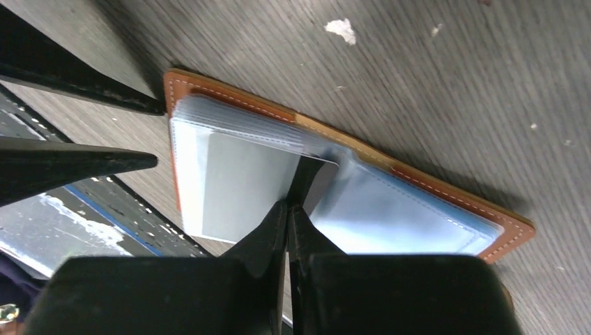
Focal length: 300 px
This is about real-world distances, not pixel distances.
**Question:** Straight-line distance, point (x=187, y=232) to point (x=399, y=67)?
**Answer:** 5.6in

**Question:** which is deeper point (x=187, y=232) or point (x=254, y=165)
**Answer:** Point (x=187, y=232)

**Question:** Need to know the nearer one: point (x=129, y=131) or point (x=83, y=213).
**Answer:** Point (x=129, y=131)

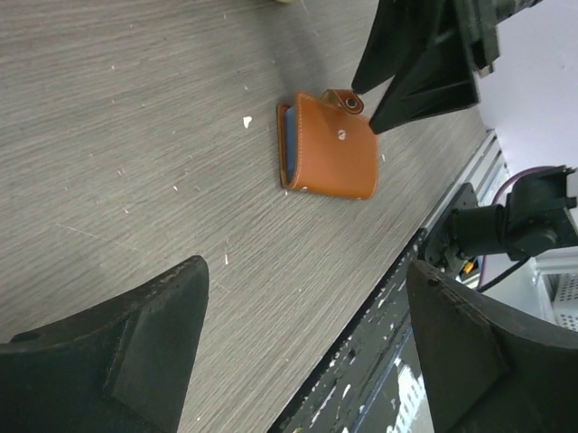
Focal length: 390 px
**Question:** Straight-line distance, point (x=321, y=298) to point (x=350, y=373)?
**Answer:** 2.9in

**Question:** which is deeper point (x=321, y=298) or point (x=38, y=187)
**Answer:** Point (x=321, y=298)

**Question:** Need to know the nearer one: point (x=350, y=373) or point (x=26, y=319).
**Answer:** Point (x=26, y=319)

